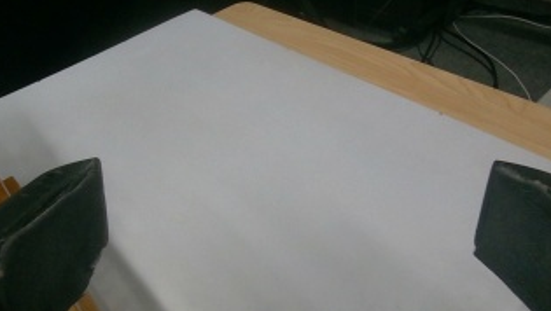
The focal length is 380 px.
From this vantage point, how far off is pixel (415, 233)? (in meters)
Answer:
0.276 meters
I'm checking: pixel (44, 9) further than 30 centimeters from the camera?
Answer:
yes
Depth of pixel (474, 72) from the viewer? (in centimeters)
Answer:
148.9 centimeters
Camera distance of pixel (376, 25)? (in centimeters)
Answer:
156.3 centimeters
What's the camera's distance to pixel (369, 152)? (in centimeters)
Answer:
33.5 centimeters
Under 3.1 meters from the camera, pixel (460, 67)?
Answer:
yes
